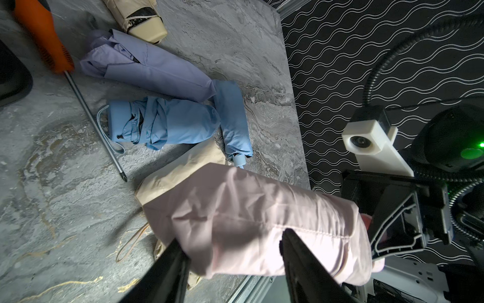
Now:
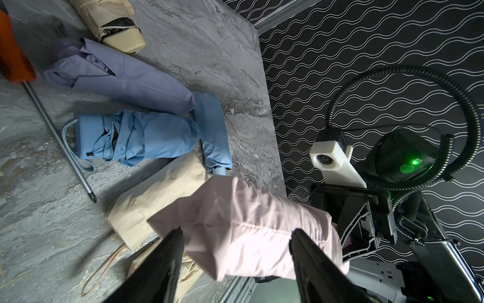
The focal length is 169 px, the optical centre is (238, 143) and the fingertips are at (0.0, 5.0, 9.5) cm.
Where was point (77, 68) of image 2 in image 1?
[106, 56]
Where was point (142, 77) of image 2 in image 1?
[164, 64]
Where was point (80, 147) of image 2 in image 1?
[111, 130]
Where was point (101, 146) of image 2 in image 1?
[129, 130]
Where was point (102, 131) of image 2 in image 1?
[130, 116]
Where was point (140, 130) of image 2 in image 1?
[163, 115]
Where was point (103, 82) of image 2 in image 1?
[129, 70]
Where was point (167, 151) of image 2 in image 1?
[188, 137]
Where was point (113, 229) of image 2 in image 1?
[141, 206]
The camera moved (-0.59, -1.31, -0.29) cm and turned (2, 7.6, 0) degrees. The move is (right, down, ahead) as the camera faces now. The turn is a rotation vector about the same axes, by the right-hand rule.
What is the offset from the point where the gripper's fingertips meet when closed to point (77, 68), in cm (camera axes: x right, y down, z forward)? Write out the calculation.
In image 1: (106, 56)
Lens distortion: small, but non-square pixels can throw off triangulation
Depth ≈ 18.8 cm
Right of the camera ≈ -18.0 cm
Down from the camera ≈ -7.8 cm
Offset = (right, down, depth) - fingertips = (-18.0, -7.8, 18.8) - (0.0, 5.0, 9.5) = (-18.0, -12.8, 9.3) cm
Between the fingers? no
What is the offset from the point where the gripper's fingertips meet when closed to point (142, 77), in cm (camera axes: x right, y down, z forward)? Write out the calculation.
In image 1: (164, 64)
Lens distortion: small, but non-square pixels can throw off triangulation
Depth ≈ 24.4 cm
Right of the camera ≈ -13.8 cm
Down from the camera ≈ -8.9 cm
Offset = (right, down, depth) - fingertips = (-13.8, -8.9, 24.4) - (0.0, 5.0, 9.5) = (-13.8, -13.9, 14.9) cm
Between the fingers? no
